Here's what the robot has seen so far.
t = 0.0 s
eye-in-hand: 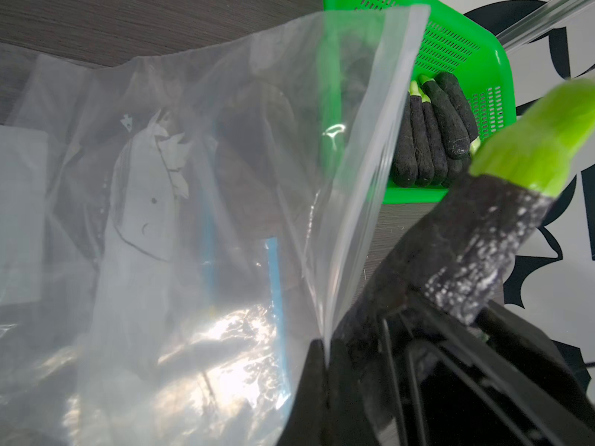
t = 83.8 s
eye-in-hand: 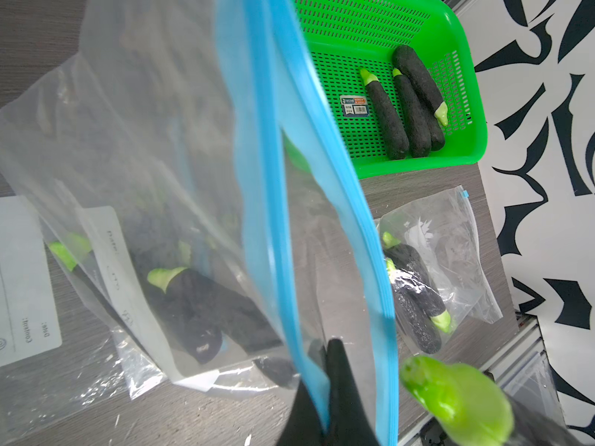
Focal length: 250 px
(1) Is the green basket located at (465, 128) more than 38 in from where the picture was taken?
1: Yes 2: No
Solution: 2
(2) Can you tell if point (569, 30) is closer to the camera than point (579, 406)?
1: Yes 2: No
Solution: 1
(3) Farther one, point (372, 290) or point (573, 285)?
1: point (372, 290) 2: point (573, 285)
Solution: 2
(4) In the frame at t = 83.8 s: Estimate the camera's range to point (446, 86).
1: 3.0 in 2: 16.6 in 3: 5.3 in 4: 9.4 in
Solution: 2
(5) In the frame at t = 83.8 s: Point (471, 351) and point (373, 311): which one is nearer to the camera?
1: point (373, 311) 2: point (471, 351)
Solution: 1
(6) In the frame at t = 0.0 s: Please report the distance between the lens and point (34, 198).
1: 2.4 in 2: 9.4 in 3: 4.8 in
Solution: 2
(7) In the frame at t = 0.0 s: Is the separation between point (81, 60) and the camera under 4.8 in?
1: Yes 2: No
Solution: 2
